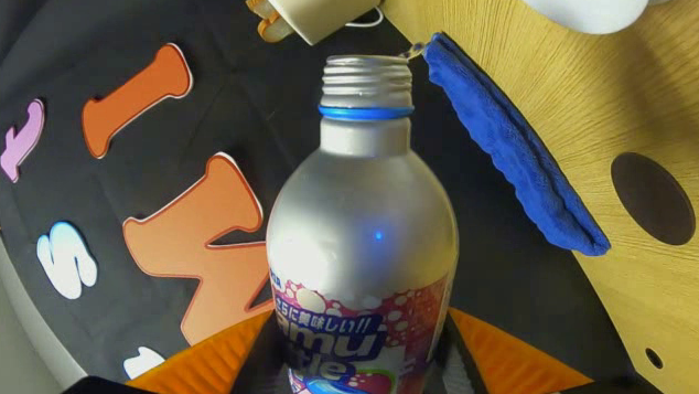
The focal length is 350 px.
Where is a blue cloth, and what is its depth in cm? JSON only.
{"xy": [488, 113], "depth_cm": 37.0}
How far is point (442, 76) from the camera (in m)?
0.42
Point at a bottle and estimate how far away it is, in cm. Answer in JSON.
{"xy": [361, 229], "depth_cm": 8.9}
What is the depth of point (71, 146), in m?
0.62
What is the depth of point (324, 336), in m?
0.10
